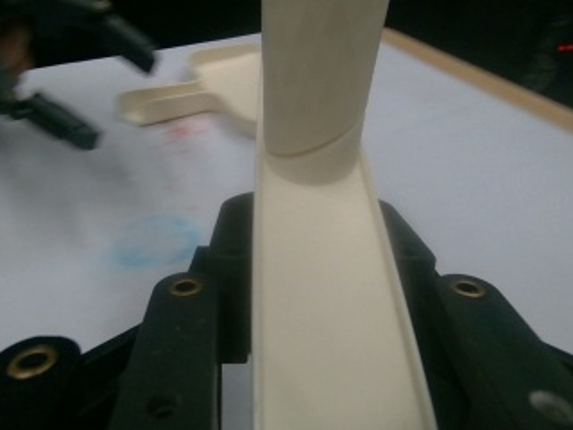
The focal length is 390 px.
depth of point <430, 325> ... 7.3 centimeters
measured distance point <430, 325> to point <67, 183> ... 28.0 centimeters
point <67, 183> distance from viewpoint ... 27.7 centimeters
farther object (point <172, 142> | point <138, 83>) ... point <138, 83>
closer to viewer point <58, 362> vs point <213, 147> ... point <58, 362>
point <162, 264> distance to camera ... 23.1 centimeters
